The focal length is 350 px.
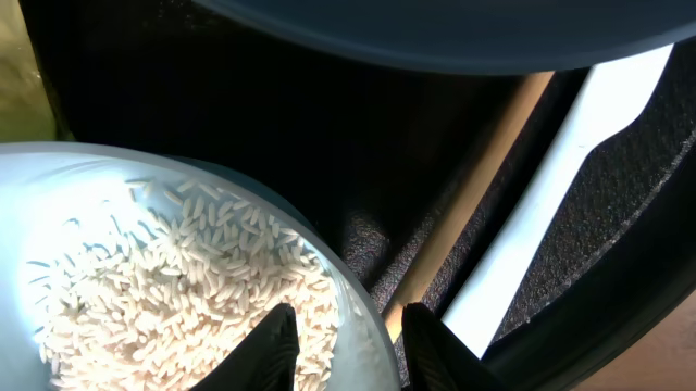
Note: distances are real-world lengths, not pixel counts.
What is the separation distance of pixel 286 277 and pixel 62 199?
63 millimetres

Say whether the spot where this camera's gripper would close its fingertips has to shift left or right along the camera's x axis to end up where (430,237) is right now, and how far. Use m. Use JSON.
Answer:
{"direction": "right", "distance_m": 0.027}

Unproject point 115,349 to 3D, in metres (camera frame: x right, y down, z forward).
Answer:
(-0.068, 0.044, 0.101)

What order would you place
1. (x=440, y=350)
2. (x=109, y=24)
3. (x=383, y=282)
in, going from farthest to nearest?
(x=383, y=282)
(x=109, y=24)
(x=440, y=350)

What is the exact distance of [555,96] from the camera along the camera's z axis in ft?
0.346

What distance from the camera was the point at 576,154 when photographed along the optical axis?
109 mm

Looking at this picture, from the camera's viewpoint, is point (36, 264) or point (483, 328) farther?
point (483, 328)

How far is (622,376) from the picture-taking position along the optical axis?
0.155 m

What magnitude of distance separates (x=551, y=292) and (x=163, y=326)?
5.16 inches

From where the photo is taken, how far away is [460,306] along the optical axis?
123mm

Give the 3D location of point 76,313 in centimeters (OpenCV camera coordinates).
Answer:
(-7.8, 3.3, 10.0)

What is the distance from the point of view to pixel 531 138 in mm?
109

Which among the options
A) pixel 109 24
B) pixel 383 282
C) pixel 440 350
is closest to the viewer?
pixel 440 350

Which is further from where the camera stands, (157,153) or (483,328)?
(483,328)

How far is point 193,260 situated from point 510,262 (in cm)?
10.0

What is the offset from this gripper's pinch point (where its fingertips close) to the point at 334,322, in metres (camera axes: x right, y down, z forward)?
(-0.004, 0.004, 0.009)

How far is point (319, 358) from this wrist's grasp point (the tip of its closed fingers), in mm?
21

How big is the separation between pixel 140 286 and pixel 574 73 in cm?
14.0

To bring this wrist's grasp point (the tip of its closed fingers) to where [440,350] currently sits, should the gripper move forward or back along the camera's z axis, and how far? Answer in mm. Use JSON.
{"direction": "back", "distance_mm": 26}

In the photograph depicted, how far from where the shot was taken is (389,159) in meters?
0.108

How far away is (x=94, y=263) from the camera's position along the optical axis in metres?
0.098

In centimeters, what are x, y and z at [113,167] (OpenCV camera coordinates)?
(-6.2, -0.7, 9.1)

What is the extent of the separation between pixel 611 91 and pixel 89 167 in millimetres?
147

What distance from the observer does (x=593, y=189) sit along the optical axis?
118mm

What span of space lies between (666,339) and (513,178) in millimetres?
113

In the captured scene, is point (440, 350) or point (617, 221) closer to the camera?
point (440, 350)

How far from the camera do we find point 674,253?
0.122m
